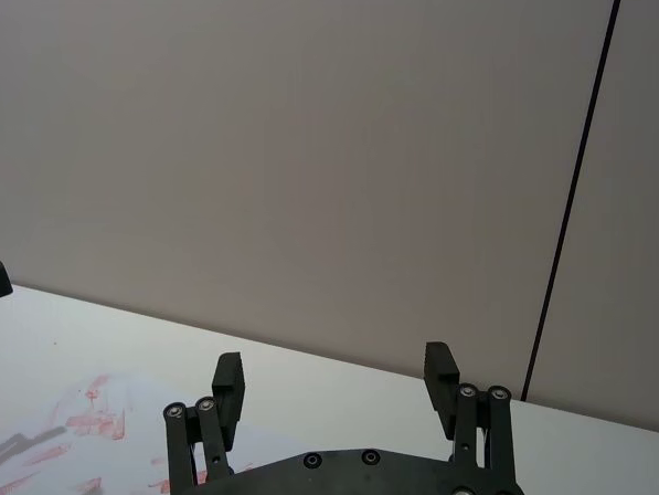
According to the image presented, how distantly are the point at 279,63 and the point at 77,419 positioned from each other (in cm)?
38.1

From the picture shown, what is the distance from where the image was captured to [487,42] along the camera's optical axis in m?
0.340

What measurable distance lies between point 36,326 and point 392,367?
1.459 ft

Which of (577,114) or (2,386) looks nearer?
(577,114)

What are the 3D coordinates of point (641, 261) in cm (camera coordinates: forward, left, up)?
(36.4, -26.0, -1.2)

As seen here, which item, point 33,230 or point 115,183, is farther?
point 33,230

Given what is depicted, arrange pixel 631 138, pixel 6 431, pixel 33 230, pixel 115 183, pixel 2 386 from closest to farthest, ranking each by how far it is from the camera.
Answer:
1. pixel 631 138
2. pixel 6 431
3. pixel 2 386
4. pixel 115 183
5. pixel 33 230

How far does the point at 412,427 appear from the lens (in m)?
0.408

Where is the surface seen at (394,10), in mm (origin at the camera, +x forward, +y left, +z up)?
(353, -53, 193)

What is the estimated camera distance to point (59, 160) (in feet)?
1.760

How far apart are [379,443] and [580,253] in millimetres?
242

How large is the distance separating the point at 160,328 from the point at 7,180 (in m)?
0.303

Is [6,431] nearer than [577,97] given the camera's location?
No

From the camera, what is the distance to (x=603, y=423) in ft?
1.375

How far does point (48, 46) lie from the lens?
475 mm

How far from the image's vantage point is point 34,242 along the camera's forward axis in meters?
0.608

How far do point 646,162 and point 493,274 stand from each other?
0.484 ft

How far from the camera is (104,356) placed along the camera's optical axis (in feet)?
1.598

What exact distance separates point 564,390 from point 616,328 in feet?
0.277

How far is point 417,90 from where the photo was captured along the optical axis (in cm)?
37.0

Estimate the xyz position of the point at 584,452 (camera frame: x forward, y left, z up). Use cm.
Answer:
(38.5, -22.6, -18.2)

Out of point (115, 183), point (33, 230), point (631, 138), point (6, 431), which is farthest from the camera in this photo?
point (33, 230)

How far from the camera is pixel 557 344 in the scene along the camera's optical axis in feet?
1.367
